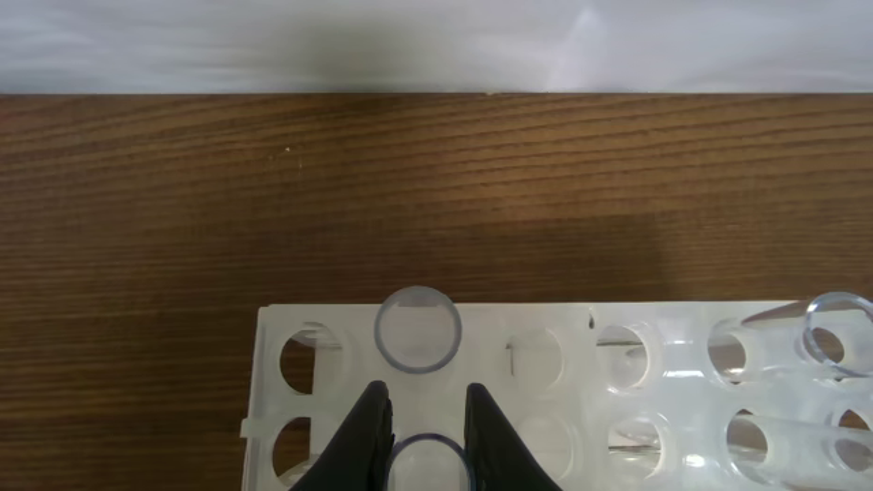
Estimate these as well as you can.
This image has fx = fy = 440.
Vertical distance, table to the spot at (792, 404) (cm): 9
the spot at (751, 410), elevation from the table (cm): 9
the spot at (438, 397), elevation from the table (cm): 9
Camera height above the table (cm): 22
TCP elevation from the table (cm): 11
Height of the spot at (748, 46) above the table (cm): 4
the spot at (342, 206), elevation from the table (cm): 0
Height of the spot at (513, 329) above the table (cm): 9
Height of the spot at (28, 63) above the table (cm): 2
